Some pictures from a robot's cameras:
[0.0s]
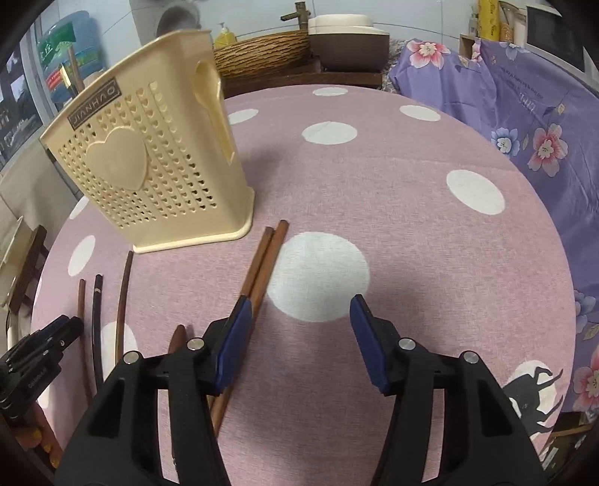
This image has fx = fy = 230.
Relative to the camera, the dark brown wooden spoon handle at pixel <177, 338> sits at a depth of 0.124 meters.
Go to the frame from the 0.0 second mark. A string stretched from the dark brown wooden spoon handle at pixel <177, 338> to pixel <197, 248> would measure 0.081 meters.
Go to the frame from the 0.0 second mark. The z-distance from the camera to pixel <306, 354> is 0.121 meters.
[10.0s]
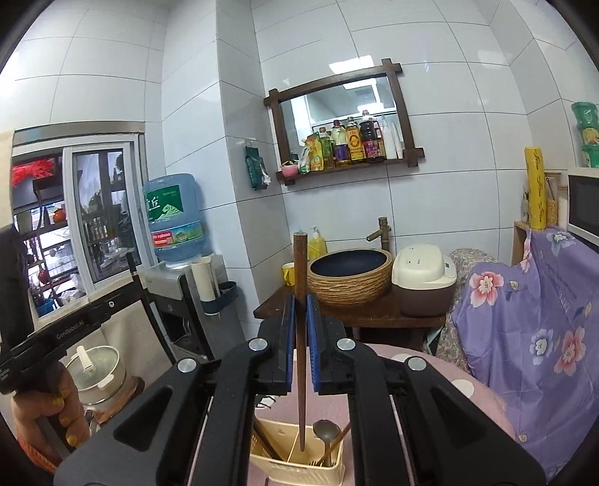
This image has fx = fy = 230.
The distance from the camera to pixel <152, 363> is 0.898 meters.
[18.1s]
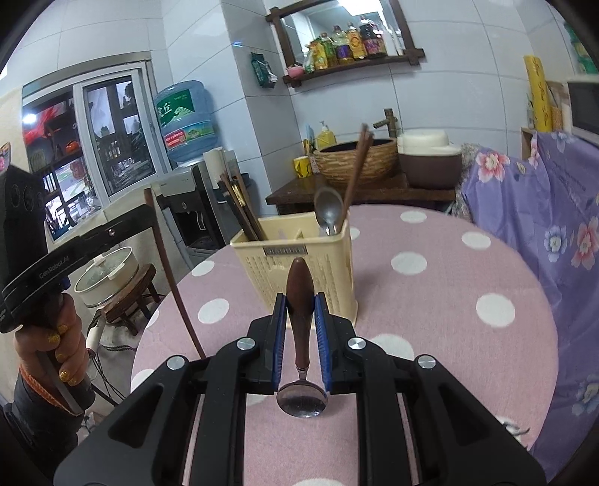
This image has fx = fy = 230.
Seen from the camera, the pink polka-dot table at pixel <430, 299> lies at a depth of 0.305 meters.
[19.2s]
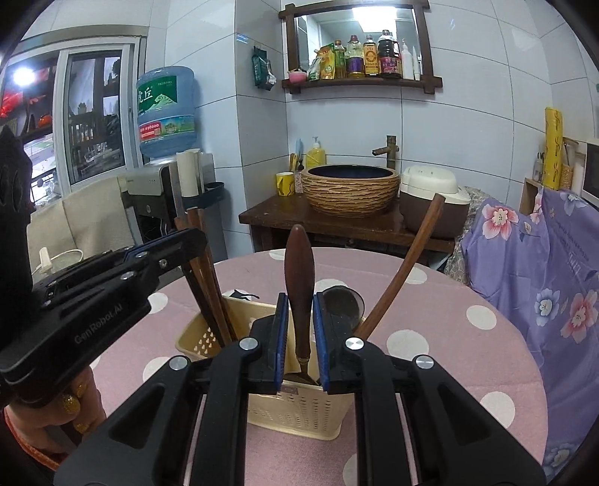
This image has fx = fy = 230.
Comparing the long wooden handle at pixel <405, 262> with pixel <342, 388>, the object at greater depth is the long wooden handle at pixel <405, 262>.
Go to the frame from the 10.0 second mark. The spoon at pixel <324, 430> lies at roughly 0.227 meters from the camera.
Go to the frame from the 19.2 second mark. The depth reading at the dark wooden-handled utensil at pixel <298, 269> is 0.118 meters.
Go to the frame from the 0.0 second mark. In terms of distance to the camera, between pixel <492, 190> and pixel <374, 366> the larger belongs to pixel <492, 190>.
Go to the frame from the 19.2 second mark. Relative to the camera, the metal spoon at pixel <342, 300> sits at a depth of 0.160 meters.
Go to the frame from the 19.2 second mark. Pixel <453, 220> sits 0.553 meters from the camera.
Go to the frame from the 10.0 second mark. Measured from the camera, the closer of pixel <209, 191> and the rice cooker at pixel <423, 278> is the rice cooker at pixel <423, 278>.
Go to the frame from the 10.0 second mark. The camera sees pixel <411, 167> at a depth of 0.977 meters.
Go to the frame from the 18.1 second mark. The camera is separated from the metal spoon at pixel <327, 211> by 0.272 meters.
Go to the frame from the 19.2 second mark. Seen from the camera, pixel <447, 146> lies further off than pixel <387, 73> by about 0.117 meters.
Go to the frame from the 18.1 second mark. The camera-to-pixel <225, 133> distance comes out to 1.013 meters.
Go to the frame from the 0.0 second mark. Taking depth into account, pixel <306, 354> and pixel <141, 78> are 0.175 meters apart.
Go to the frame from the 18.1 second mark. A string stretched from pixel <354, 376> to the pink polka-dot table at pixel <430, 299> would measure 0.304 meters.
